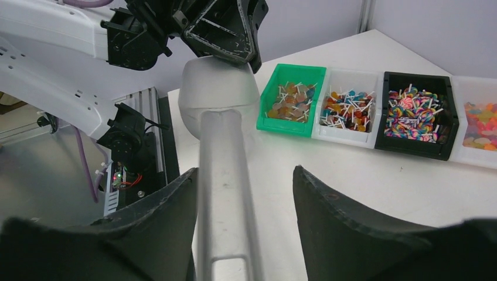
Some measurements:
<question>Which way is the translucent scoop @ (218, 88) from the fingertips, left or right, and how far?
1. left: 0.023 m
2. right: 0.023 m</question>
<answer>1</answer>
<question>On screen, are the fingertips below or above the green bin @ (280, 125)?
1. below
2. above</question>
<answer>1</answer>
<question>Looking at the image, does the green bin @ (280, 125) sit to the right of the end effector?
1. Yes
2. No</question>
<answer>1</answer>
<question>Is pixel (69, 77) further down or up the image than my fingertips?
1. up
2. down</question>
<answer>1</answer>
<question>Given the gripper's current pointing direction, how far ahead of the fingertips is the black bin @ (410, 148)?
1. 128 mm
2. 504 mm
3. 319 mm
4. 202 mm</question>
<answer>4</answer>
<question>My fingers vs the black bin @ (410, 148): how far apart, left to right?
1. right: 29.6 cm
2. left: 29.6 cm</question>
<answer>1</answer>
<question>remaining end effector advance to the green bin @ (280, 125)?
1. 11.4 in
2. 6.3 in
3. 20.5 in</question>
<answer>1</answer>
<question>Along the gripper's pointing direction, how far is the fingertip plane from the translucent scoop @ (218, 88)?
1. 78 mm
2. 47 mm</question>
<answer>1</answer>
